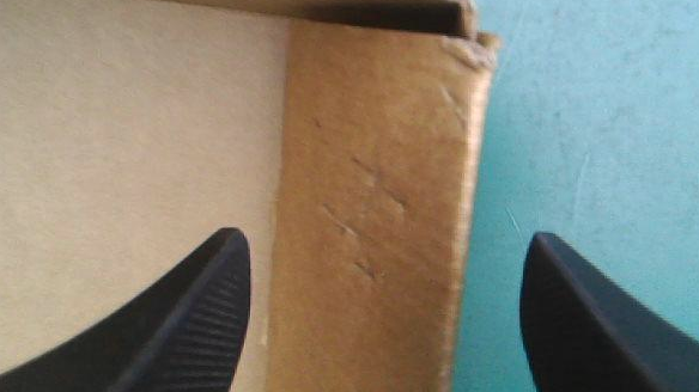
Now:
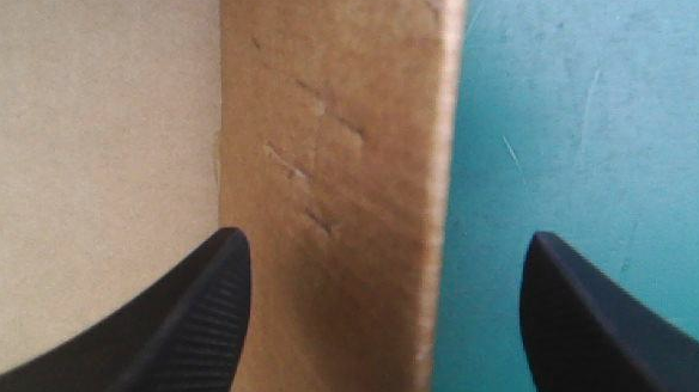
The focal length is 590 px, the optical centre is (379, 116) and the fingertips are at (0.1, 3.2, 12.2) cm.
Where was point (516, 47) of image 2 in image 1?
[519, 131]
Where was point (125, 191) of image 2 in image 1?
[178, 239]
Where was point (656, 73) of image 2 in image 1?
[638, 160]
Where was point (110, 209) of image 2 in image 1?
[164, 254]
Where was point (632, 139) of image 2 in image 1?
[617, 215]
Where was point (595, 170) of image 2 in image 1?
[585, 241]
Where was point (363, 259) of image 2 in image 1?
[401, 299]
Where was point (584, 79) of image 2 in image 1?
[576, 161]
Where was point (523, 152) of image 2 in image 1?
[524, 222]
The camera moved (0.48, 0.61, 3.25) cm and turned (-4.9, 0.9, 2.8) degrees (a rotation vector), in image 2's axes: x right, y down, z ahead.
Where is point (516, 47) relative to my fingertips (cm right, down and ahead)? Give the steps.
Same point in image 1: (519, 131)
Lens distortion: small
Without the rotation = (519, 131) rotated by (4.9, -0.9, -2.8) degrees = (509, 74)
Shift in y = 74 − 47 = 27 px
Pixels from centre = 74 − 116 = -42 px
Depth = (focal length × move down − pixels from centre × move ahead) / shift = (590 × 0.61 − (-42) × 3.25) / 27 = (359.9 − (-136.5)) / 27 = 496.4 / 27 = 18.4 cm
Right of the camera = (x − centre x) × depth / focal length = (516 − 379) × 18.4 / 590 = 4.3 cm
Down from the camera = (y − centre y) × depth / focal length = (47 − 116) × 18.4 / 590 = -2.2 cm
From the fingertips = (right, down, depth) − fingertips = (4.3, -2.2, 18.4) − (0.1, 3.2, 12.2) = (4.2, -5.4, 6.2) cm
Between the fingers? no
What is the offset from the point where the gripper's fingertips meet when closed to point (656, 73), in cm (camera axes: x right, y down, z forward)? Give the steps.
Same point in image 1: (638, 160)
Lens distortion: small
Without the rotation = (638, 160) rotated by (4.9, -0.9, -2.8) degrees = (627, 97)
Shift in x = 627 − 656 = -29 px
Pixels from centre = 627 − 379 = 248 px
Depth = (focal length × move right − pixels from centre × move ahead) / shift = (590 × 0.48 − 248 × 3.25) / (-29) = (283.2 − 806) / (-29) = -522.8 / (-29) = 18.0 cm
Right of the camera = (x − centre x) × depth / focal length = (656 − 379) × 18.0 / 590 = 8.5 cm
Down from the camera = (y − centre y) × depth / focal length = (73 − 116) × 18.0 / 590 = -1.3 cm
From the fingertips = (right, down, depth) − fingertips = (8.5, -1.3, 18.0) − (0.1, 3.2, 12.2) = (8.4, -4.5, 5.8) cm
Between the fingers? no
